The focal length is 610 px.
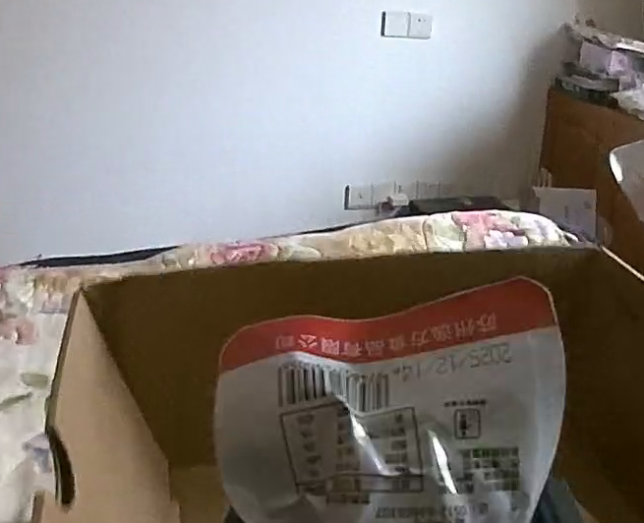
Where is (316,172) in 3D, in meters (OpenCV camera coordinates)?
(-0.023, -0.297, 2.006)

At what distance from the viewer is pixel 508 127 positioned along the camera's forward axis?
210.3 centimetres

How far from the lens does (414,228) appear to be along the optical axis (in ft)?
4.179

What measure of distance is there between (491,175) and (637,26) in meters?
0.879

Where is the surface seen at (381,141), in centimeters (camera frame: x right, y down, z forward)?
(19.5, -40.9, 201.4)

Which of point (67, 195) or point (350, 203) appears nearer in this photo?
point (67, 195)

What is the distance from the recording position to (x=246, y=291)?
0.999 feet

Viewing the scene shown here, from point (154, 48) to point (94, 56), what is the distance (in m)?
0.183

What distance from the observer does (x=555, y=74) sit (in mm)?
2048

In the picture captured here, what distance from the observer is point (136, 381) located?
308 mm

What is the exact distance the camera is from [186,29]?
66.72 inches

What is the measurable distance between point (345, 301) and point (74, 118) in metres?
1.662

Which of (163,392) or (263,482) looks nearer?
(263,482)

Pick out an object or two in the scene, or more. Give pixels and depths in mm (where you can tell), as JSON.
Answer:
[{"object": "red top band", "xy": [391, 328]}, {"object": "open cardboard box", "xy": [137, 377], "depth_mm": 308}]

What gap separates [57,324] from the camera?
95.0cm

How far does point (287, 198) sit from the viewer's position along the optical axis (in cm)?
202.0

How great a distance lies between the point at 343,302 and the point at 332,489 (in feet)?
0.746
